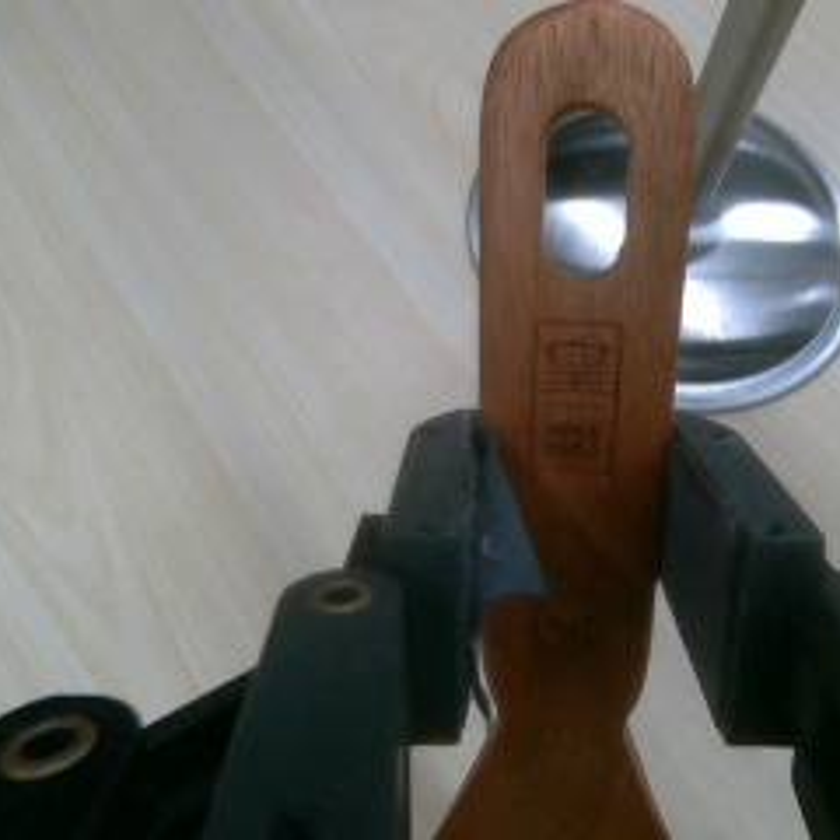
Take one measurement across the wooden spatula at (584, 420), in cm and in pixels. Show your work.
Physical size ≈ 2.2 cm
Opposite edges: (488, 416), (670, 424)
Size in pixels = sqrt((670 - 488)^2 + (424 - 416)^2) = 182 px
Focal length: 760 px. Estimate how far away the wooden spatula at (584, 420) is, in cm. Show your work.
Depth = focal length * physical size / size in pixels = 760 * 2.2 / 182 = 9.2 cm
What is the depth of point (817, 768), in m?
0.07
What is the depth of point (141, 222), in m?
0.27
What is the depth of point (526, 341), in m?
0.09
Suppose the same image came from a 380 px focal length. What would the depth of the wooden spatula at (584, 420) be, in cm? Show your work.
Depth = focal length * physical size / size in pixels = 380 * 2.2 / 182 = 4.6 cm
